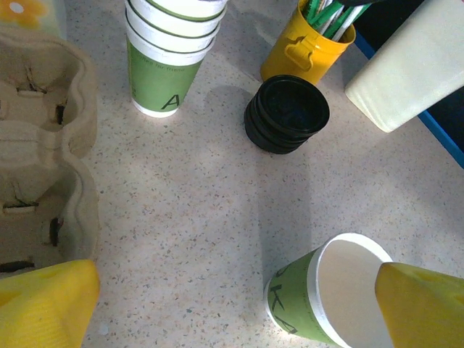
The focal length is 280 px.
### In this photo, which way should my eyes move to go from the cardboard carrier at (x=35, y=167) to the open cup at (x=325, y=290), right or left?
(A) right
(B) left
A

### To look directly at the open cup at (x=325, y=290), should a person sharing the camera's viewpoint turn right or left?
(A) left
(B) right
B

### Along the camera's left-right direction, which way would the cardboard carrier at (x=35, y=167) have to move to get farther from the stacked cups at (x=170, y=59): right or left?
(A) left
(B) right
A

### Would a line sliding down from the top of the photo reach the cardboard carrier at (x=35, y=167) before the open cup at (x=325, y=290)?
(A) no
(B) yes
B

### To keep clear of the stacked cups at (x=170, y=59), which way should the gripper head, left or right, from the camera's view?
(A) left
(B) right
B

